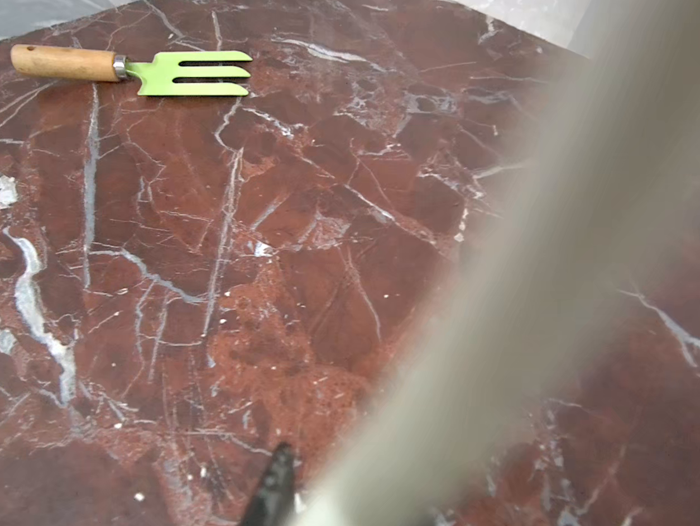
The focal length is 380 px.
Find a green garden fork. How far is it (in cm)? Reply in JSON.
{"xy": [36, 60], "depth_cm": 30.8}
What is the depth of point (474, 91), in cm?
32.7
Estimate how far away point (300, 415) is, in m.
0.172
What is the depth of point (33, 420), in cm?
17.0
